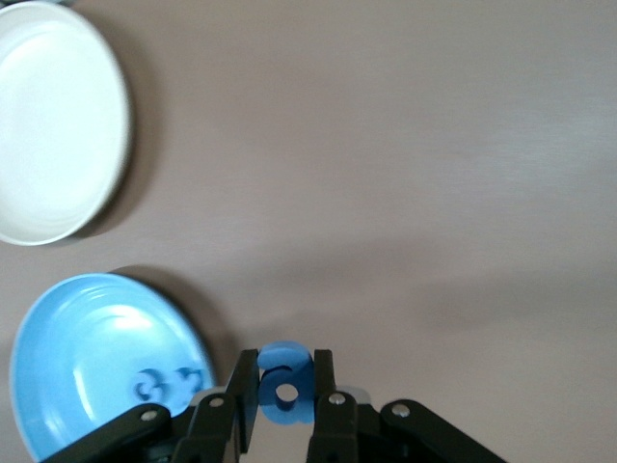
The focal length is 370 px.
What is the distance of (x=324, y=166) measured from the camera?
265 mm

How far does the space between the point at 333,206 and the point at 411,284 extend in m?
0.076

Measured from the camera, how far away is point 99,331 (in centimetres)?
33.4

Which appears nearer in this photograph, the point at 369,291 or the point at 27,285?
the point at 369,291

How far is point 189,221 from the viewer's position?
295 mm

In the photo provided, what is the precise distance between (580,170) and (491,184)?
5.1 cm

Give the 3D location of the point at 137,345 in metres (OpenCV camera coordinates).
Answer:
(-0.150, 0.097, 0.320)

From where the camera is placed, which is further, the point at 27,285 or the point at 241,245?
the point at 27,285

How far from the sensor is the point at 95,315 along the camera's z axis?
33.3cm

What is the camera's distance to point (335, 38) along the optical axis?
0.258m

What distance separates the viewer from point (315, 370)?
5.49 inches

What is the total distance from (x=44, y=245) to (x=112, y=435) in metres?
0.316

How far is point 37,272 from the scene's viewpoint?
0.354m

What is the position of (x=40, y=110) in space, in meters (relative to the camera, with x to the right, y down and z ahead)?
(-0.257, -0.116, 0.350)

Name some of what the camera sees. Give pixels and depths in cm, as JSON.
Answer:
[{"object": "blue letter", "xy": [284, 388], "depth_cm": 15.5}]

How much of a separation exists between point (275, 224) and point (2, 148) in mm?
302

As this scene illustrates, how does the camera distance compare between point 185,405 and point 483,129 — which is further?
point 185,405

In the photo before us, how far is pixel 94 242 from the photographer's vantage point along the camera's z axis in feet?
1.077
